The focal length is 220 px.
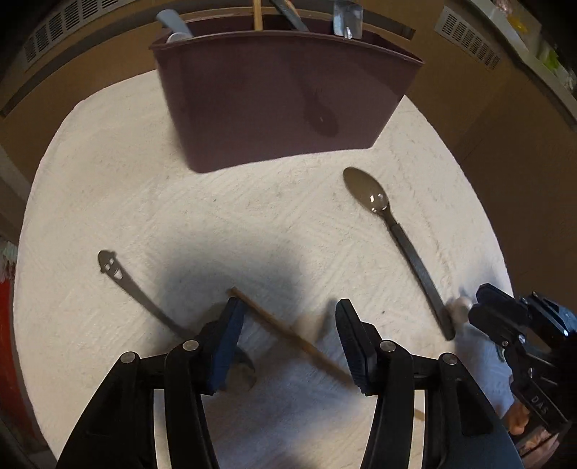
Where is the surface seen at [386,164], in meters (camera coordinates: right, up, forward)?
(0.093, 0.077, 0.189)

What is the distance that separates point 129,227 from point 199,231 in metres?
0.058

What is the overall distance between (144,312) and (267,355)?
0.081 metres

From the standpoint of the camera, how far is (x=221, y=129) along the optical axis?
0.124 metres

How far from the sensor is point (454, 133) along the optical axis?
20.22 inches

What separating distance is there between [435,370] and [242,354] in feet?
0.328

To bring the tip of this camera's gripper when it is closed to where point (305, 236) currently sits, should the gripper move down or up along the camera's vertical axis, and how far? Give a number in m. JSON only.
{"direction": "up", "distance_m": 0.040}

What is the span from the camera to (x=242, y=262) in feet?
0.443

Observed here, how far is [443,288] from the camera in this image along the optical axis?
0.148 m

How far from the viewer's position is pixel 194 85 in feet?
0.286

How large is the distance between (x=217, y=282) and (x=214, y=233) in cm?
3.3

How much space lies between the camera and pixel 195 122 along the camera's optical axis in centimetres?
11.1

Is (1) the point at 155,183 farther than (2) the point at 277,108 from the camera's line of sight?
Yes

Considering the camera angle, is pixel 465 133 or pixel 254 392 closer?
pixel 254 392

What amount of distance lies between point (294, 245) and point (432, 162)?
200mm

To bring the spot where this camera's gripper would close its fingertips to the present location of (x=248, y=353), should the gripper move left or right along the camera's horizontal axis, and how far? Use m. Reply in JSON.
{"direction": "left", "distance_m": 0.023}

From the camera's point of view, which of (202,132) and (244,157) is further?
(244,157)

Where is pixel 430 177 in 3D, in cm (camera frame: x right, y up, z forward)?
(15.2, 7.1, 19.6)

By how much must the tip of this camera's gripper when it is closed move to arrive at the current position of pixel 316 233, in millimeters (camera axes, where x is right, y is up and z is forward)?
(19, 42, 19)

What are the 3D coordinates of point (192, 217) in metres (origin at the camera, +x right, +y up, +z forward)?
(-0.066, 0.018, 0.141)

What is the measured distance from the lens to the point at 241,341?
0.385 ft

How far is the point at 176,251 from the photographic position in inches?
5.15

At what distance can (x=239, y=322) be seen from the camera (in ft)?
0.358

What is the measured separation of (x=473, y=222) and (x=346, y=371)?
21.1 cm

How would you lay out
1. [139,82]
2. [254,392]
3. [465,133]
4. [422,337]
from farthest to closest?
1. [465,133]
2. [139,82]
3. [422,337]
4. [254,392]

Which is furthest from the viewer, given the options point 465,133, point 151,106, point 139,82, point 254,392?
point 465,133

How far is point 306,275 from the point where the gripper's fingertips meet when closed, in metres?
0.020
